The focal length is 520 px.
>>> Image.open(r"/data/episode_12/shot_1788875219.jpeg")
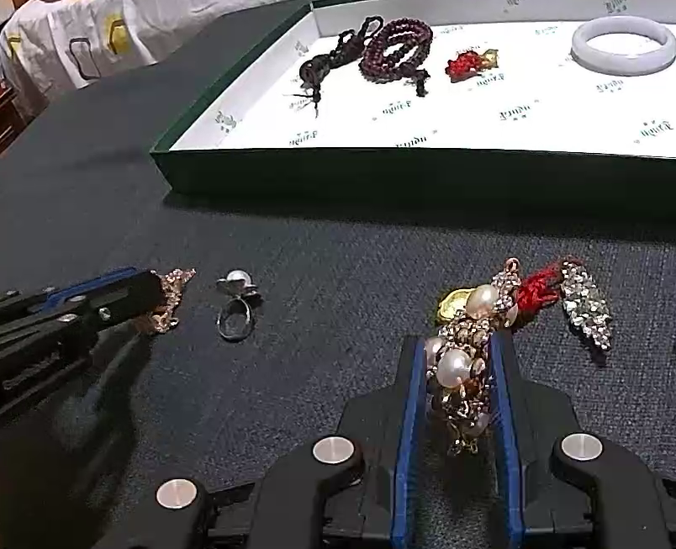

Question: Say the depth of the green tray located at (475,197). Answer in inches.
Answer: ~8.1 inches

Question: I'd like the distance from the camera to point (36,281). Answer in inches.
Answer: ~12.3 inches

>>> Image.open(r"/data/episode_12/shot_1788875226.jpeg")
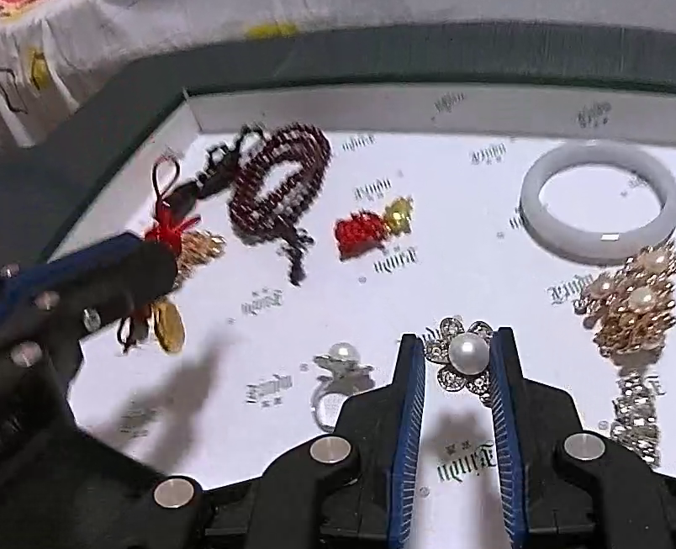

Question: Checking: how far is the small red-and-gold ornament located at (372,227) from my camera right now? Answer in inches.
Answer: ~8.4 inches

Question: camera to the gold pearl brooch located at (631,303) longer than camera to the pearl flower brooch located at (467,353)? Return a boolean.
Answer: True

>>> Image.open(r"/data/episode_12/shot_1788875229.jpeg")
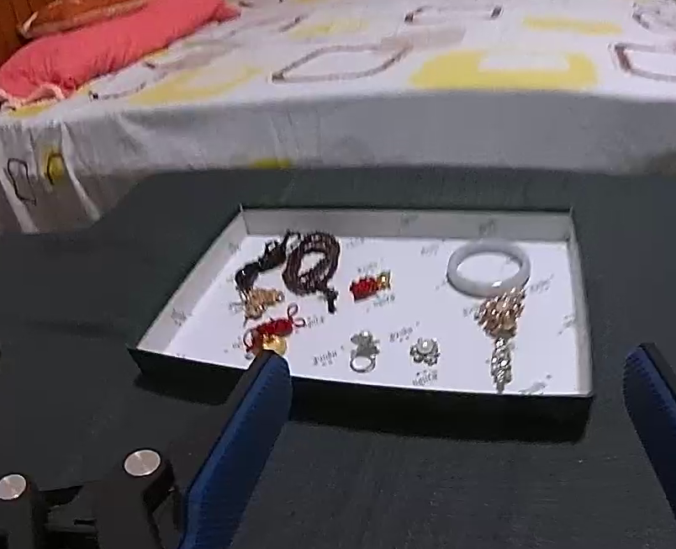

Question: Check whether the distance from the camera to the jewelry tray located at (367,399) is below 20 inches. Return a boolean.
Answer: True

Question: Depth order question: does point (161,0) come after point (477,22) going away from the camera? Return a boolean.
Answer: True

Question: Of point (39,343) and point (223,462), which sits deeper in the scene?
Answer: Point (39,343)

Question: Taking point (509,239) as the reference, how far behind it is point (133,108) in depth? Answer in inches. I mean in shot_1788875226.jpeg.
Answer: ~9.3 inches

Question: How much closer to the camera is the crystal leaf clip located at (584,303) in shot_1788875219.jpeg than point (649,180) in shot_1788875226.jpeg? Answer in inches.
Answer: 1.3 inches

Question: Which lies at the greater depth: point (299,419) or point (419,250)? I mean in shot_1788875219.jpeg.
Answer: Point (419,250)

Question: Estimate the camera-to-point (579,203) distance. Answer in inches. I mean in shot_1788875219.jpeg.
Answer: ~7.3 inches

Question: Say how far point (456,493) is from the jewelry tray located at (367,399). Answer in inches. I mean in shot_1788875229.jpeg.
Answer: ~3.1 inches

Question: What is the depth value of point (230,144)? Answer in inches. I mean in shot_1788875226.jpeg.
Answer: ~12.2 inches

